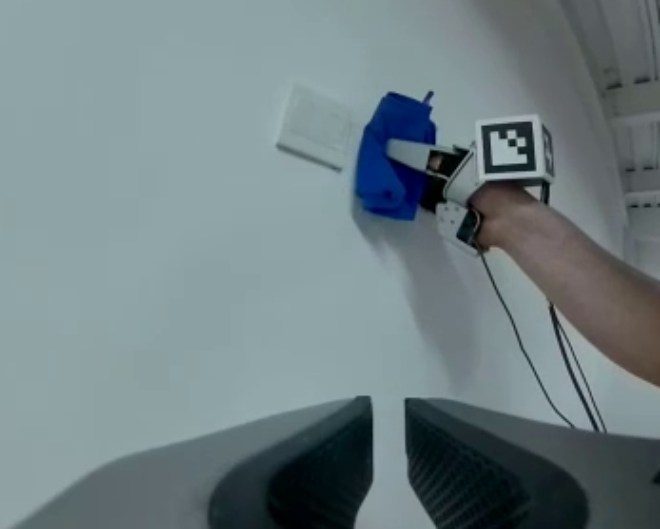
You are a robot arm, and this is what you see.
* **the point at column 166, row 221 vs the point at column 611, row 120 nearer:** The point at column 166, row 221
* **distance camera to the point at column 484, row 288:** 53.2 cm
* **depth diff the point at column 472, row 345 - the point at column 501, row 208:** 23.8 cm
* **depth reading for the point at column 217, row 31:** 26.6 cm
